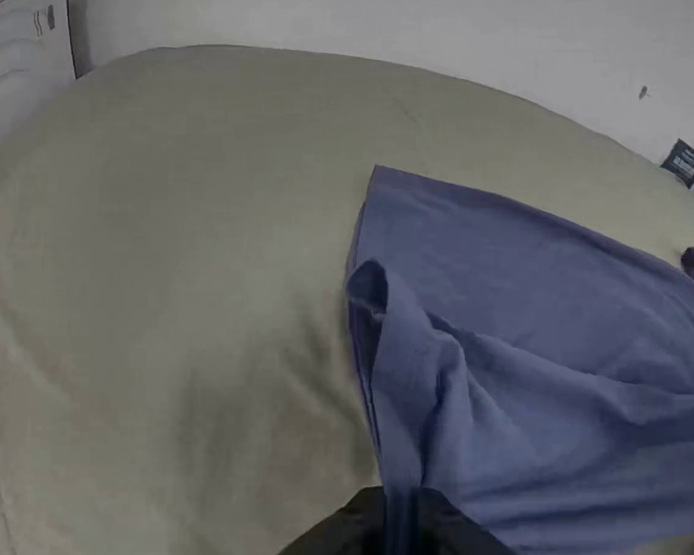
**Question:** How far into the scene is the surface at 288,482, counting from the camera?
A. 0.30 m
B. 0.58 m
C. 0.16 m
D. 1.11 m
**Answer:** C. 0.16 m

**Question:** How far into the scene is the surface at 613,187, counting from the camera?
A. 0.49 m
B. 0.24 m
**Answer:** A. 0.49 m

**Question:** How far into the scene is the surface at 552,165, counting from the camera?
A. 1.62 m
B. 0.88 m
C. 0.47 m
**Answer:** C. 0.47 m

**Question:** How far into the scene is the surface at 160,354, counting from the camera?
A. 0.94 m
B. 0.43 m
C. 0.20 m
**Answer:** C. 0.20 m

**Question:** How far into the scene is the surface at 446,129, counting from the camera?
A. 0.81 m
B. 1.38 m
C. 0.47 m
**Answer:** C. 0.47 m

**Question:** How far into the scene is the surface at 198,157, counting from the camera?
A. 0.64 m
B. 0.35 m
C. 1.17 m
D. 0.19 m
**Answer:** B. 0.35 m

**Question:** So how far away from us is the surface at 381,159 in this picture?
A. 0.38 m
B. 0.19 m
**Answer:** A. 0.38 m

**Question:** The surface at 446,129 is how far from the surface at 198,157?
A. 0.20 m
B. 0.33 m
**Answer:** B. 0.33 m

